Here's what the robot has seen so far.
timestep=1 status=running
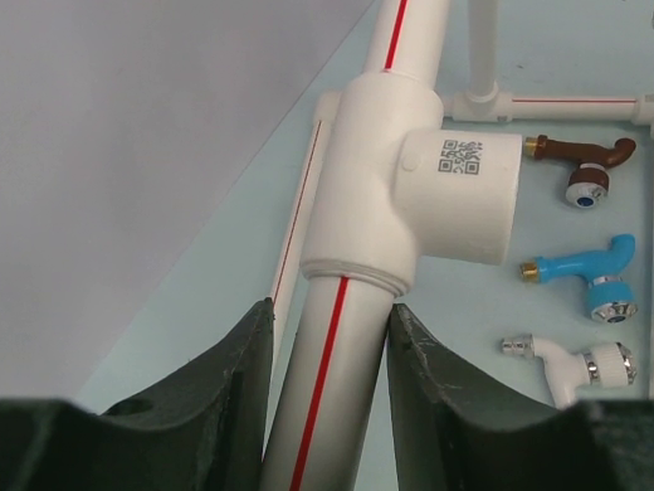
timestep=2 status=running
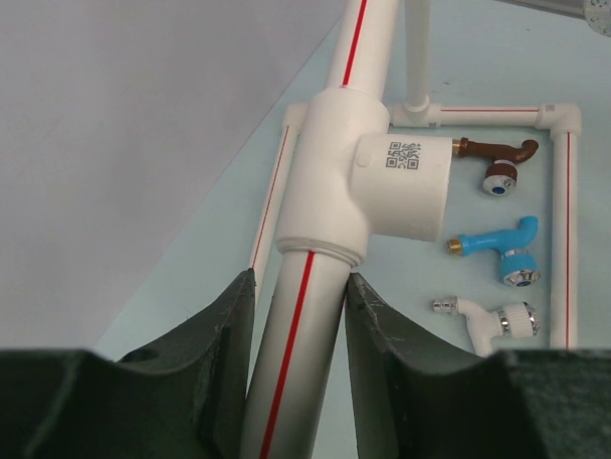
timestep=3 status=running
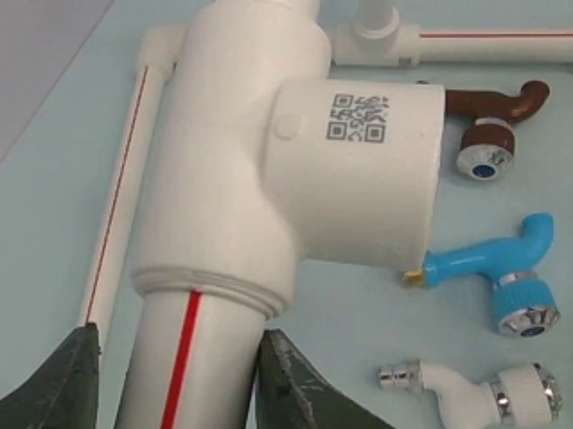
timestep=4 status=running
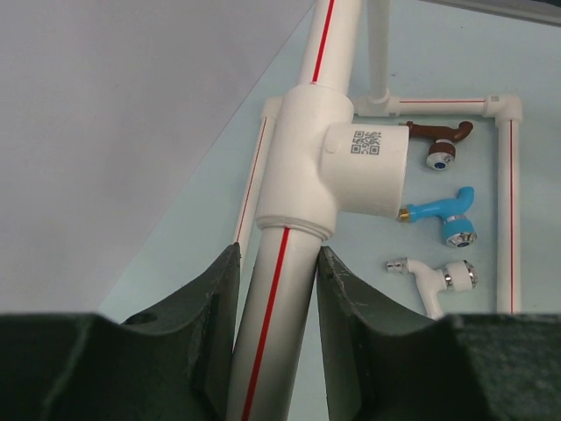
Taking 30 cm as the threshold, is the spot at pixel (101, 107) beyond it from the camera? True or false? True.
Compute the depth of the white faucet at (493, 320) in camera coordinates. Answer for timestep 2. It's 43.5 cm away.
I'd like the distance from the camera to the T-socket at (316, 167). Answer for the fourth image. I'd say 13.2 cm.
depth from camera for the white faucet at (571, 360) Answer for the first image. Maybe 43.2 cm.
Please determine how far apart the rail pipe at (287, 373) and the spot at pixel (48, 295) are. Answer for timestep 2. 49.8 cm or so.
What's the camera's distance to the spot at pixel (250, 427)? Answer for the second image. I'd say 12.2 cm.
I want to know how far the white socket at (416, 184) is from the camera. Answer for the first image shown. I'd estimate 13.5 cm.
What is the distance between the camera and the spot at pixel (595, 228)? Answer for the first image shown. I'd estimate 48.8 cm.
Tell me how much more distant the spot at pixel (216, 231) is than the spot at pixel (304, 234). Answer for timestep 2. My estimate is 47.2 cm.
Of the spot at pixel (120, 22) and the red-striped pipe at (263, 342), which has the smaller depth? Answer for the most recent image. The red-striped pipe at (263, 342) is the nearer one.
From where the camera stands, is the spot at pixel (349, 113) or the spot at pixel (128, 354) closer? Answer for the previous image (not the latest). The spot at pixel (349, 113) is closer.
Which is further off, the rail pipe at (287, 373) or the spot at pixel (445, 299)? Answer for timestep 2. It would be the spot at pixel (445, 299).
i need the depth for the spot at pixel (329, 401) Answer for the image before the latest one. I'd say 10.4 cm.
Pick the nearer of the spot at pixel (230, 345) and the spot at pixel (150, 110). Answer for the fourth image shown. That's the spot at pixel (230, 345).
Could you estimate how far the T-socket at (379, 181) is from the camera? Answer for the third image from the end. Close to 13.4 cm.
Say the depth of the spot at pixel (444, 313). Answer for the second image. Approximately 47.4 cm.
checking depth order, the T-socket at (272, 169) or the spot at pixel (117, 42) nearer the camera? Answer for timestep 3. The T-socket at (272, 169) is closest.
